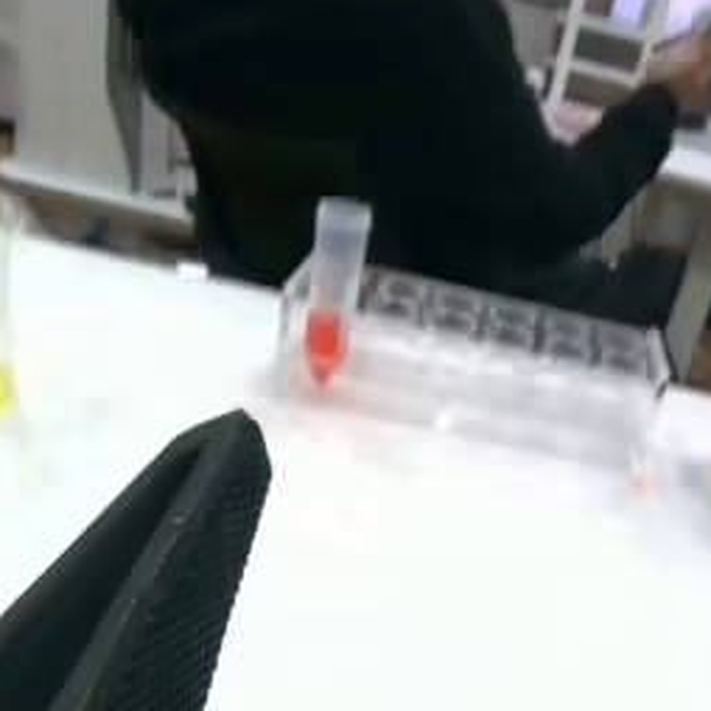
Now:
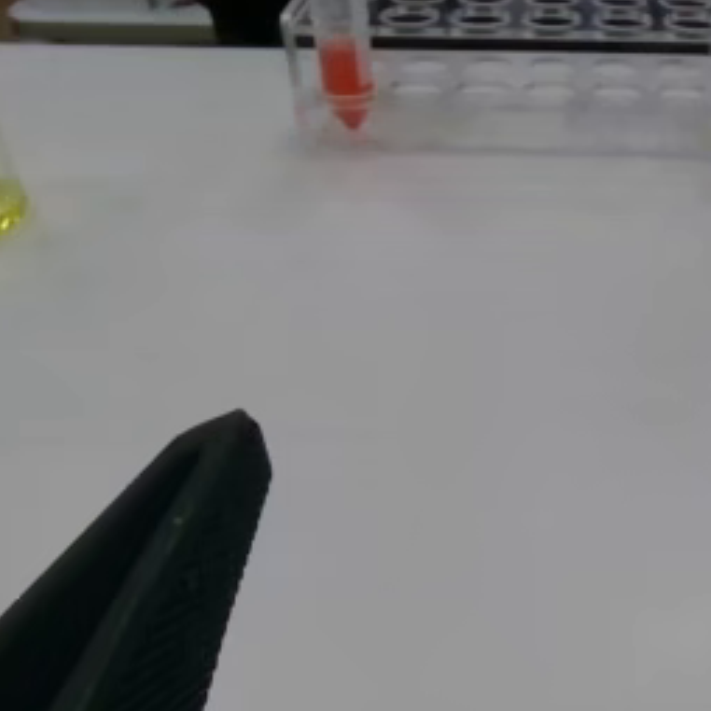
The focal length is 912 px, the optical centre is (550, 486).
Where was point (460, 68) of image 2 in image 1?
[424, 353]
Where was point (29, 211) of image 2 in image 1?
[14, 398]
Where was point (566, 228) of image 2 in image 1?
[493, 508]
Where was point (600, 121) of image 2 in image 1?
[535, 419]
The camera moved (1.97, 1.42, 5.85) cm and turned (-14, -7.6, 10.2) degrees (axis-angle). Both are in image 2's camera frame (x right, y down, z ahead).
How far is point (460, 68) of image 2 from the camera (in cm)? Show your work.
Match in image 1: (424, 353)
Lens distortion: small
Corrected for the turn = (424, 353) rotated by (14, 7.6, -10.2) degrees = (498, 132)
Disparity in y = 132 - 68 = 64 px
Pixels from centre = 132 - 486 = -354 px
Depth = (focal length * move down - pixels from centre * move ahead) / disparity = (912 * 1.42 - (-354) * 5.85) / 64 = (1295.04 - (-2070.9)) / 64 = 3365.94 / 64 = 52.6 cm
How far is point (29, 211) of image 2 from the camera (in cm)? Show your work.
Match in image 1: (14, 398)
Lens distortion: small
Corrected for the turn = (14, 398) rotated by (14, 7.6, -10.2) degrees = (122, 264)
Disparity in x = 122 - 29 = 93 px
Pixels from centre = 122 - 550 = -428 px
Depth = (focal length * move right - pixels from centre * move ahead) / disparity = (912 * 1.97 - (-428) * 5.85) / 93 = (1796.64 - (-2503.8)) / 93 = 4300.44 / 93 = 46.2 cm
